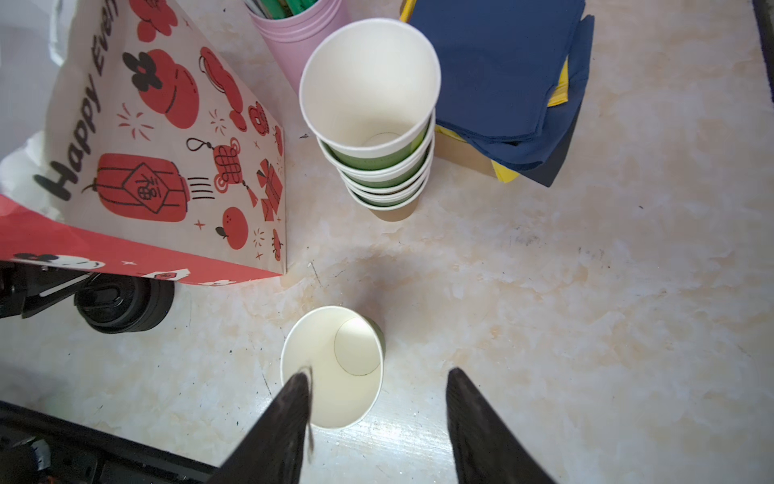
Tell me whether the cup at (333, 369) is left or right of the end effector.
Left, I think.

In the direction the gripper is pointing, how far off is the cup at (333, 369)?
14.6 centimeters.

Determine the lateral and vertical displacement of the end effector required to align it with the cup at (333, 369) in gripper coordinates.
It's 4.6 centimeters left and 18.2 centimeters down in the gripper's frame.

